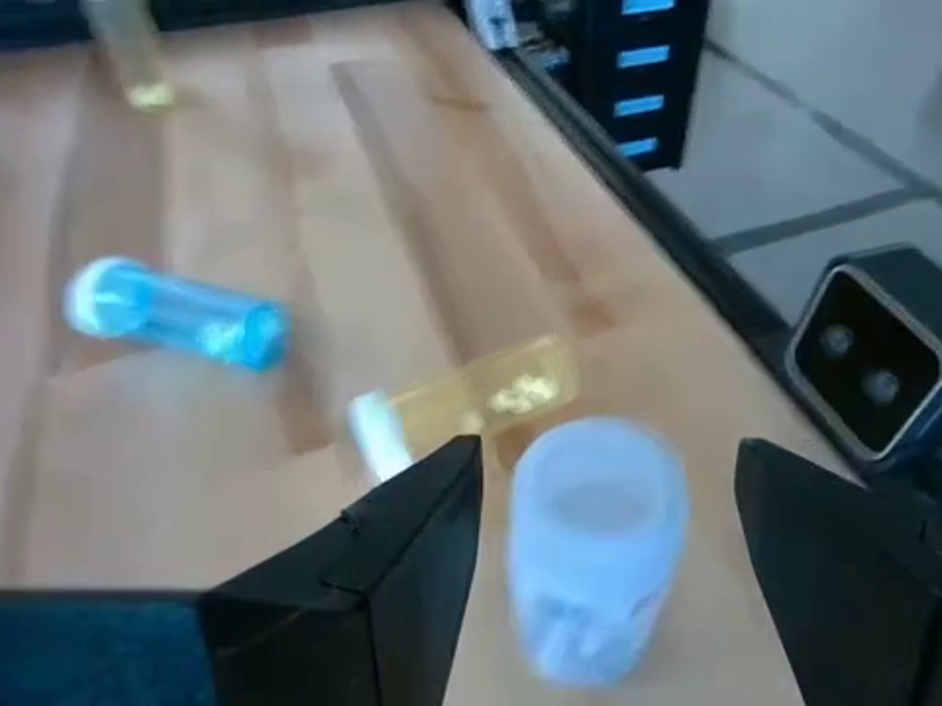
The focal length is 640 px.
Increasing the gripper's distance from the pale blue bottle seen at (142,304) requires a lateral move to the right.
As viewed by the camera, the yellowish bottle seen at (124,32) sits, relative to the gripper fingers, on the left.
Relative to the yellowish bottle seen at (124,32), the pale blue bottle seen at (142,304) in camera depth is closer.
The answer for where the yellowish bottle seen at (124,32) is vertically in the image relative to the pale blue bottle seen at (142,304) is up.
